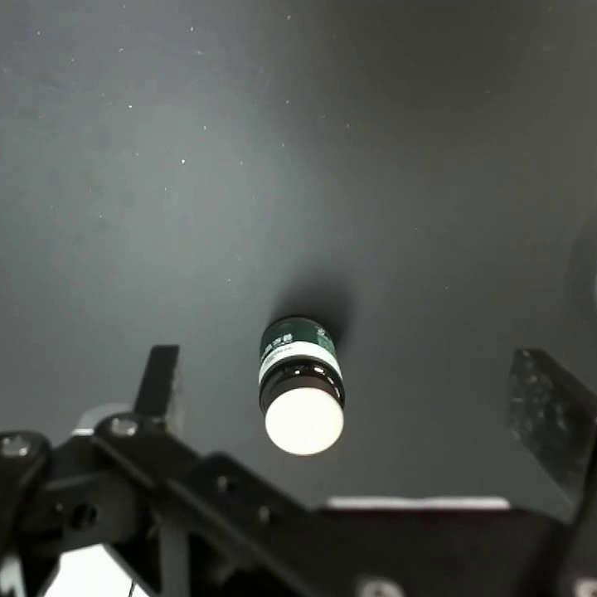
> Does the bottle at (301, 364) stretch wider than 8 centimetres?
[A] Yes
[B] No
B
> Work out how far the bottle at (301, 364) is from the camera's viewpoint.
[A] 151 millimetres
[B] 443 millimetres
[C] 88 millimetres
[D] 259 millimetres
B
